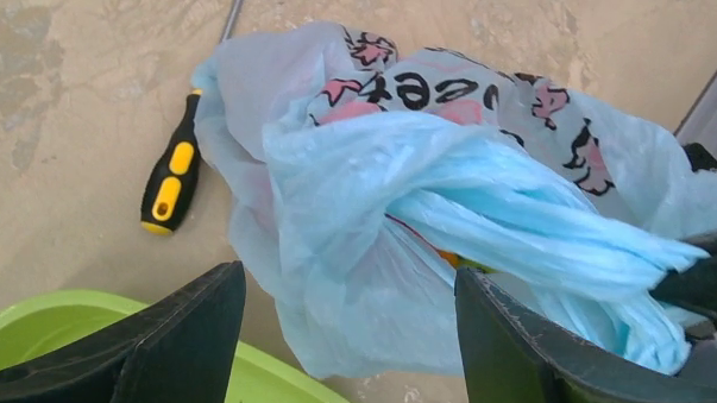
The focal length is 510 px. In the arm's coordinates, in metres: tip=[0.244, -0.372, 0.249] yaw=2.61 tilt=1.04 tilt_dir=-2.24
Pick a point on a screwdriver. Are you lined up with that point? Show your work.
Screwdriver: at (169, 190)
Going straight down, the gripper lands at: (329, 278)
Gap right in the image ≈ -0.082 m
Gap up in the image ≈ 0.059 m
Image right, in the arm's axes = (cos(yaw), sin(yaw)) = (cos(2.61), sin(2.61)) = (-0.862, 0.507)
Image up, in the arm's axes = (-sin(yaw), cos(yaw)) = (-0.507, -0.862)
Move = gap right · image right + gap up · image up = -0.082 · (-0.862, 0.507) + 0.059 · (-0.507, -0.862) = (0.041, -0.092) m
Goal = tip + move = (0.244, -0.372) + (0.041, -0.092) = (0.285, -0.464) m
Length of the move = √(0.041² + (-0.092)²) = 0.101 m
Lined up (within 0.02 m)? 0.101 ≥ 0.02, so no
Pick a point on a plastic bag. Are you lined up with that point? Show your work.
Plastic bag: at (394, 161)
Going straight down, the gripper lands at: (329, 278)
Gap right in the image ≈ 0.016 m
Gap up in the image ≈ 0.038 m
Image right, in the arm's axes = (cos(yaw), sin(yaw)) = (cos(2.61), sin(2.61)) = (-0.862, 0.507)
Image up, in the arm's axes = (-sin(yaw), cos(yaw)) = (-0.507, -0.862)
Move = gap right · image right + gap up · image up = 0.016 · (-0.862, 0.507) + 0.038 · (-0.507, -0.862) = (-0.033, -0.025) m
Goal = tip + move = (0.244, -0.372) + (-0.033, -0.025) = (0.211, -0.397) m
Length of the move = √((-0.033)² + (-0.025)²) = 0.041 m
Lined up (within 0.02 m)? 0.041 ≥ 0.02, so no
